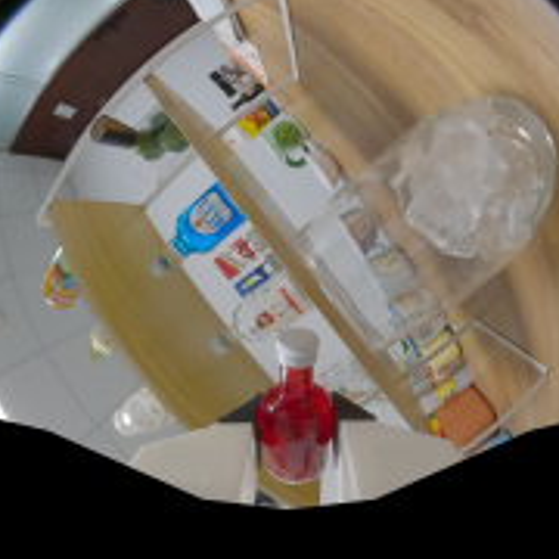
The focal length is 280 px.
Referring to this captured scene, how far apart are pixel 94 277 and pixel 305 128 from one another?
0.528m

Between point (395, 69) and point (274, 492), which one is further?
point (274, 492)

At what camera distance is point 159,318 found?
0.281 metres

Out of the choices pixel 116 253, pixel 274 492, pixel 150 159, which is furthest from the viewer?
pixel 116 253

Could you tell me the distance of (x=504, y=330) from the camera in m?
0.257

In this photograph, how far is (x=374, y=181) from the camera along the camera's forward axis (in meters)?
0.086

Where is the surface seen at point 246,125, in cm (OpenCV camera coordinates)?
(-8.0, -36.3, 56.8)

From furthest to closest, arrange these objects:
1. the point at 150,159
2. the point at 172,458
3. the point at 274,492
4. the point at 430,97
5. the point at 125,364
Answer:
the point at 125,364
the point at 274,492
the point at 150,159
the point at 430,97
the point at 172,458

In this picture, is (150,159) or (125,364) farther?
(125,364)

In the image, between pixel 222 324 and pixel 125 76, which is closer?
pixel 222 324

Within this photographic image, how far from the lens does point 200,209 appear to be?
19.1 centimetres

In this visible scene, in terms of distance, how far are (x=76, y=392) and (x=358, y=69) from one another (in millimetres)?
1991

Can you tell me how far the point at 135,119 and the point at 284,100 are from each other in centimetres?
235.9

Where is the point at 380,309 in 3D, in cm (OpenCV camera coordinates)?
(3.3, 1.0, 8.4)

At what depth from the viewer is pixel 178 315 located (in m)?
0.315

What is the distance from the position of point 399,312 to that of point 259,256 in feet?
6.548

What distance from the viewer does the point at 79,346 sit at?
4.917 ft

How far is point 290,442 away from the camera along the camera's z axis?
102mm

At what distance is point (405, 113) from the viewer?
0.183 m

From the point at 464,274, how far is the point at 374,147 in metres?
0.287

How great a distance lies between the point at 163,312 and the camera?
0.293 metres

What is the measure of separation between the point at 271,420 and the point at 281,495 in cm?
21.6

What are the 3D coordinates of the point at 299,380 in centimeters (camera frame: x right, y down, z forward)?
(0.8, 4.0, 10.1)
